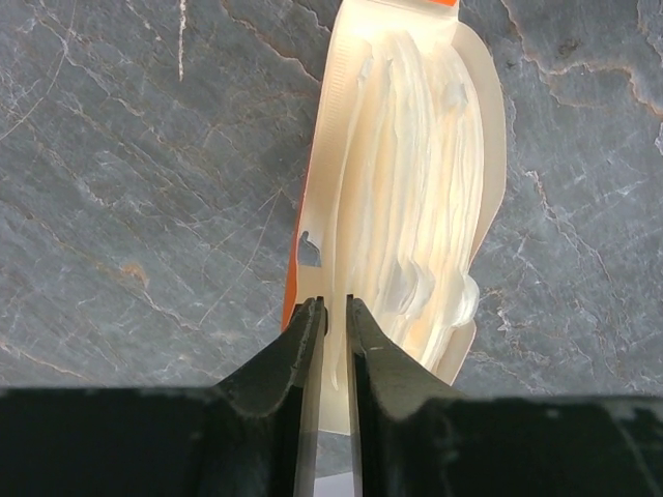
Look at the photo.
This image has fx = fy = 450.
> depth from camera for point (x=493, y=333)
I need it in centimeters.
about 29.8 cm
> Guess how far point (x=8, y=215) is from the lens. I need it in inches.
about 11.0 in
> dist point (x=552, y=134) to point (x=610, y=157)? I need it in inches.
about 1.4 in
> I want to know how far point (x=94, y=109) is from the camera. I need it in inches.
about 9.3 in
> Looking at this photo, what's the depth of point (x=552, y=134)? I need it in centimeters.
about 22.2 cm
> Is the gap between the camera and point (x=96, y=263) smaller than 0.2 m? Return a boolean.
false
